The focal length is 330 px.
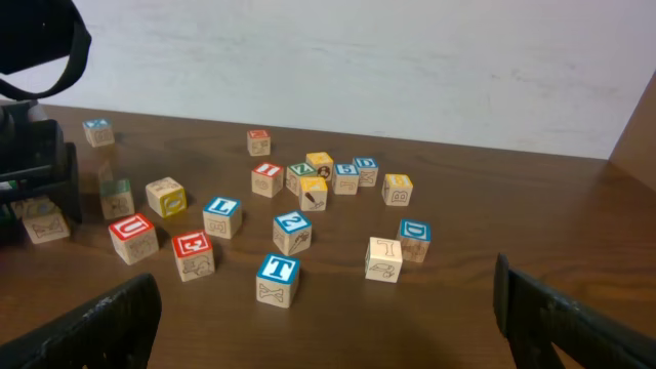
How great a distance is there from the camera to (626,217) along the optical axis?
47.5 cm

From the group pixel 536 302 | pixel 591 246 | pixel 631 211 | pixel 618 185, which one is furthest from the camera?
pixel 618 185

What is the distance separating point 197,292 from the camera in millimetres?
291

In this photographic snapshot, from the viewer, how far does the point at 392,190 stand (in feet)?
1.40

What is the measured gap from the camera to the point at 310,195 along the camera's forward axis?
39.5cm

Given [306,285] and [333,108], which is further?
[333,108]

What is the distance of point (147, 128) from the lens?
0.56 m

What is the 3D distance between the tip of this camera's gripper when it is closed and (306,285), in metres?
0.22

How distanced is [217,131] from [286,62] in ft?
0.55

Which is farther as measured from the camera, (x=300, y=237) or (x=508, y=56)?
(x=508, y=56)

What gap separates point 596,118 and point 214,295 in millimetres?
716

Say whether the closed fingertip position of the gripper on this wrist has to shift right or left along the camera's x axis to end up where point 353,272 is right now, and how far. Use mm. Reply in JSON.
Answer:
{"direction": "right", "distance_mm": 28}

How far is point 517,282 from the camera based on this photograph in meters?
0.09

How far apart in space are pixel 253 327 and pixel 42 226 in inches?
8.96

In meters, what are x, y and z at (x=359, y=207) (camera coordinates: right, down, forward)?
(0.044, 0.032, 0.426)

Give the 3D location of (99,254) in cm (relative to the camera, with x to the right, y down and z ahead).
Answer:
(-21.5, 6.9, 31.5)

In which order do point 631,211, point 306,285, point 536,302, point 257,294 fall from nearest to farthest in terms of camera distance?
point 536,302, point 257,294, point 306,285, point 631,211

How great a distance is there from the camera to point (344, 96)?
23.34 inches

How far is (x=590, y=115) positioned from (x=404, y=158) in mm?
370

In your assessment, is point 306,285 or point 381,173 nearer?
point 306,285

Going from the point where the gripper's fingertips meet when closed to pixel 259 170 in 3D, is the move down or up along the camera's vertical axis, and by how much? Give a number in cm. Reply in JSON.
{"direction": "up", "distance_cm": 5.0}

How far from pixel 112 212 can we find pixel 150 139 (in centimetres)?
20.1

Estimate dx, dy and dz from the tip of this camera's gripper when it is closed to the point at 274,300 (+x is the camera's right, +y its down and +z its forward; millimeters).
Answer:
(-43, 66, 189)

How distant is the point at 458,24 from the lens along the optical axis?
1.742 feet

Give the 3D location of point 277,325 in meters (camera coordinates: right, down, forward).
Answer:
(-0.039, 0.117, 0.272)

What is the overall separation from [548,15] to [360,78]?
312mm

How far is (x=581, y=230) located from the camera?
43.5 centimetres
